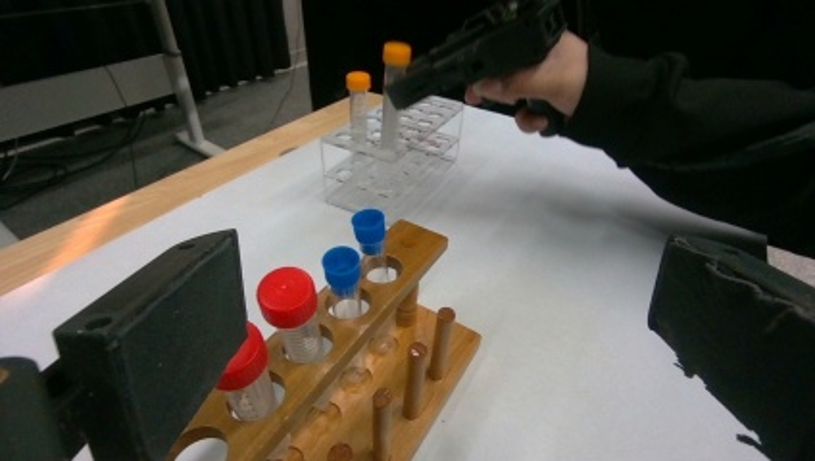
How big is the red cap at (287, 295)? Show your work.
Actual span ≈ 2.2 cm
Edges: (287, 267), (287, 327)
Apparent span = 327 - 267 = 60 px
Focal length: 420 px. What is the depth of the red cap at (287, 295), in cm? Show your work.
Distance = focal length · actual span / apparent span = 420 · 2.2 / 60 = 15.4 cm
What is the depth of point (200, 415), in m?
0.159
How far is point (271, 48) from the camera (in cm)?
251.1
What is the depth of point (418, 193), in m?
0.450
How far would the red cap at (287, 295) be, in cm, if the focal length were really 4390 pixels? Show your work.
Distance = focal length · actual span / apparent span = 4390 · 2.2 / 60 = 161.0 cm
